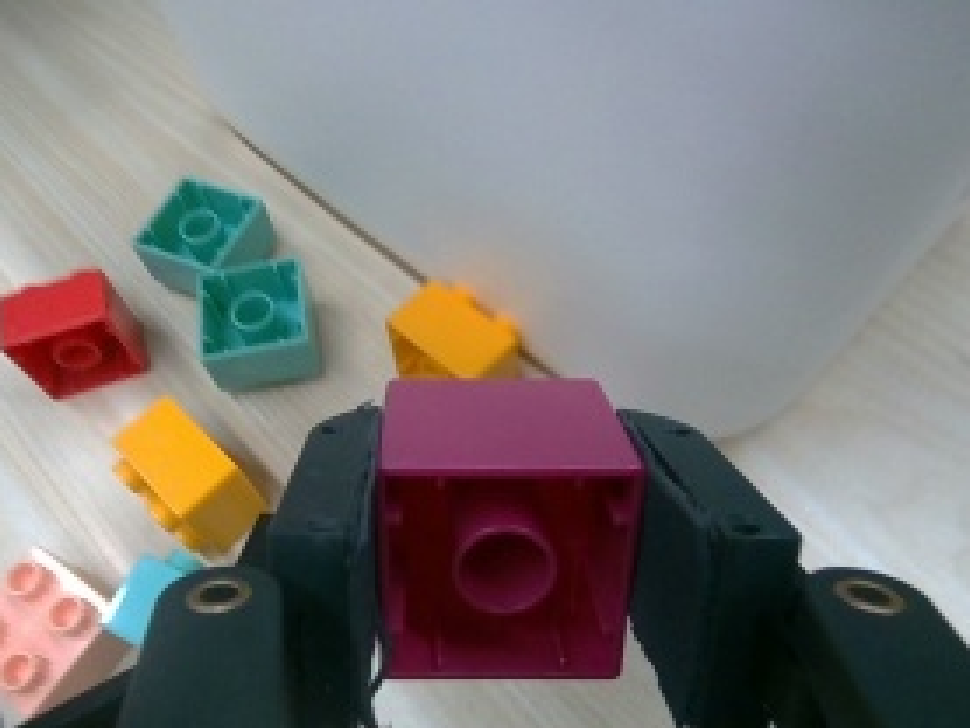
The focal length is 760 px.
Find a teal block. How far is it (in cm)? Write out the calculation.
Location: (204, 236)
Opposite edges: (142, 259), (259, 203)
Apparent span = √((259 − 142)² + (259 − 203)²) = 130 px
Actual span ≈ 4.1 cm
Depth = focal length × actual span / apparent span = 760 × 4.1 / 130 = 24.0 cm
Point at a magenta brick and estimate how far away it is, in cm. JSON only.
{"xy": [509, 463], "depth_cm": 8.7}
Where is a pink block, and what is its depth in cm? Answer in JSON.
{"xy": [33, 642], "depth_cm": 18.6}
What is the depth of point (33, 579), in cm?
18.9
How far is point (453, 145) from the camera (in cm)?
16.9
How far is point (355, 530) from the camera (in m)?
0.07
